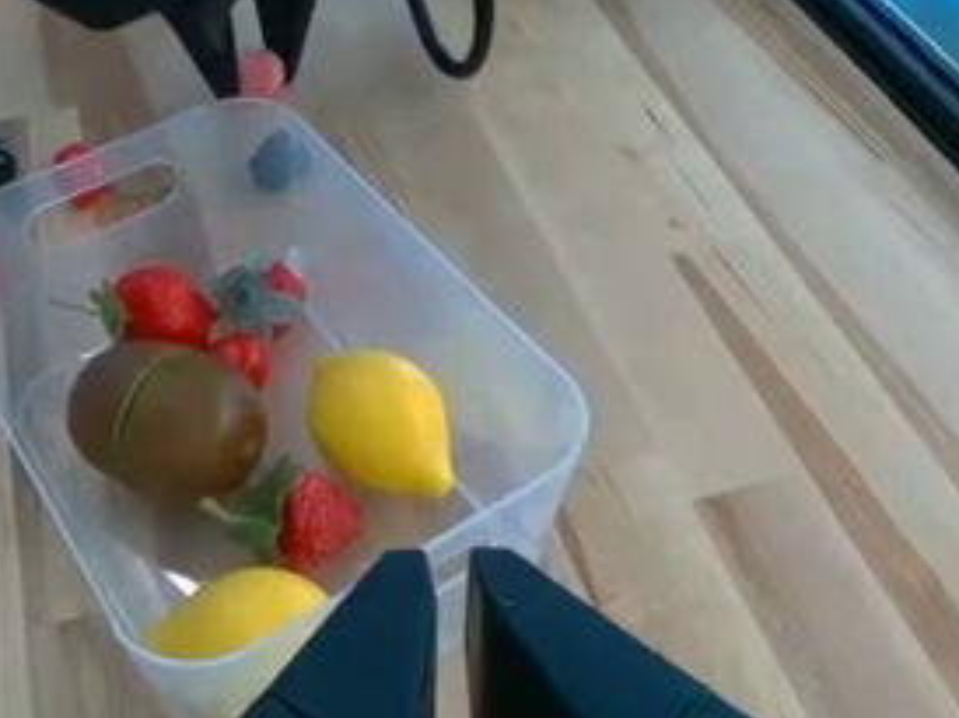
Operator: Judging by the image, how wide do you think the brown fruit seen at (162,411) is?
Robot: roughly 63 millimetres
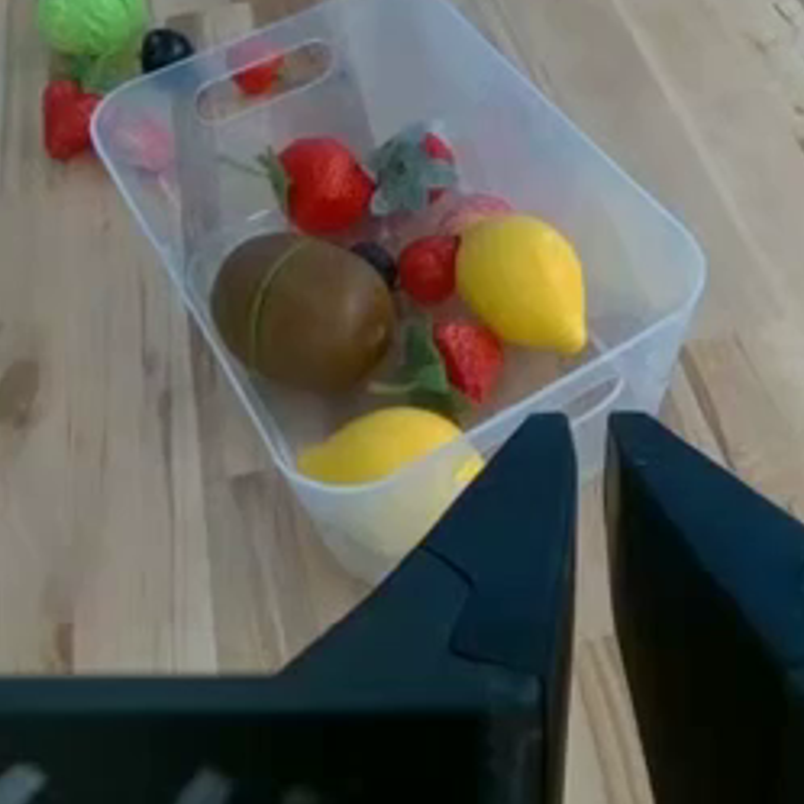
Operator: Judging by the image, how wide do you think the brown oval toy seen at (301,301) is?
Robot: roughly 48 millimetres
